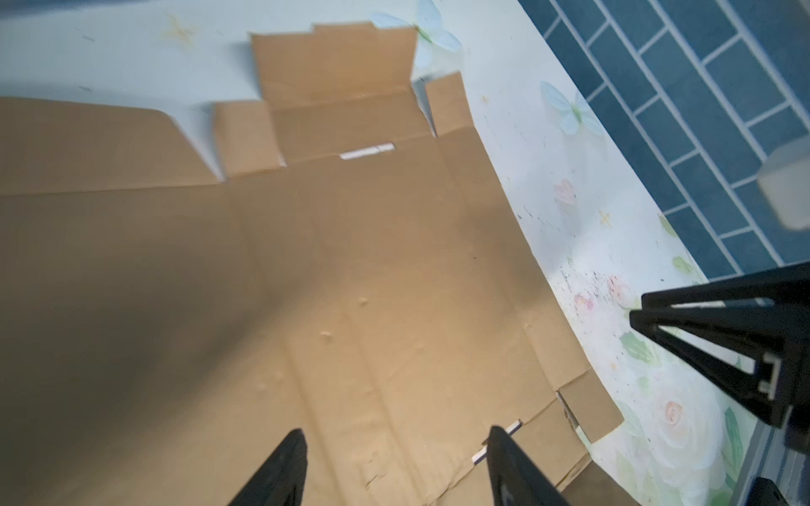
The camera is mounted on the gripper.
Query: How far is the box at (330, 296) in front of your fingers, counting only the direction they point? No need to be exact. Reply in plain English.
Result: Still 6 inches.
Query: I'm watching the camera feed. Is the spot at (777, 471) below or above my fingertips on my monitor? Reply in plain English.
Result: In the photo, the spot at (777, 471) is below the fingertips.
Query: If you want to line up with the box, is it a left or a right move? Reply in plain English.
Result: I'm going with left.
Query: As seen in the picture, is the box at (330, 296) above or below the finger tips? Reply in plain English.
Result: The box at (330, 296) appears above the finger tips in the picture.
